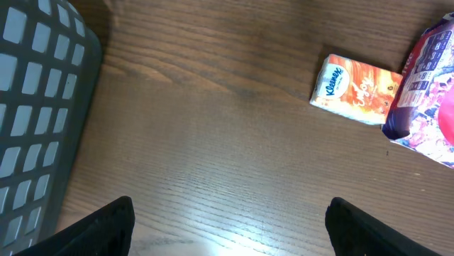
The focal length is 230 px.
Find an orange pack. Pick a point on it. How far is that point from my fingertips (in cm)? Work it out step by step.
Where the fingertips would meet: at (226, 210), depth ≈ 9.5 cm
Orange pack: at (357, 87), depth ≈ 22.9 cm
Forward = object depth − fingertip depth = 22.9 − 9.5 = 13.4 cm
Right of the fingertips ≈ 12.9 cm
Down from the fingertips ≈ -7.4 cm
Total distance = √(forward² + right² + down²) = √(13.4² + 12.9² + (-7.4)²) = 20.0 cm
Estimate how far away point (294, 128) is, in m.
0.265
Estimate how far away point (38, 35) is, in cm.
18.4
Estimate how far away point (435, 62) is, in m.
0.205
